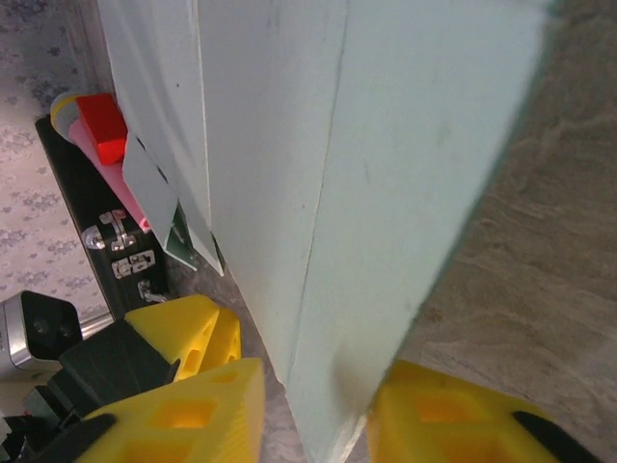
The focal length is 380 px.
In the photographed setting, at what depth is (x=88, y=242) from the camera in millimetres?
338

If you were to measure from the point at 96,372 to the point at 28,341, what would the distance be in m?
0.06

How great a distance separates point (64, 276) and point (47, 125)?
43.7cm

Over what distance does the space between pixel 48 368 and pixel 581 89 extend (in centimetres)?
25.2

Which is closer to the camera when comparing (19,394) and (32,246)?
(19,394)

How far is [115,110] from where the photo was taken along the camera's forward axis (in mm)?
343

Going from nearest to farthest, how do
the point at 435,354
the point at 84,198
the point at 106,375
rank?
the point at 435,354 < the point at 106,375 < the point at 84,198

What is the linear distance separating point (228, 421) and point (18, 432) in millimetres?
154

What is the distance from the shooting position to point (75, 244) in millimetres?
706

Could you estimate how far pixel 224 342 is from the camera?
0.21 m

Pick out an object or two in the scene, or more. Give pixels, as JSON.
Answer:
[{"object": "paper box", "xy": [386, 192]}]

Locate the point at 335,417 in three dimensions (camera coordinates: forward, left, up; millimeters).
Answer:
(115, -8, -57)

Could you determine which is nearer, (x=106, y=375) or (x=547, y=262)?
(x=547, y=262)

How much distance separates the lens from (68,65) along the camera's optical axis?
1.633ft

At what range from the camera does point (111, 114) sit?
34.0 centimetres

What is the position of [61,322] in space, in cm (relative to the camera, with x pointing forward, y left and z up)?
(22.2, 14.8, -5.4)

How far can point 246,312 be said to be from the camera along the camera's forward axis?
0.777 feet

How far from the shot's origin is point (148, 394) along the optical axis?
71mm
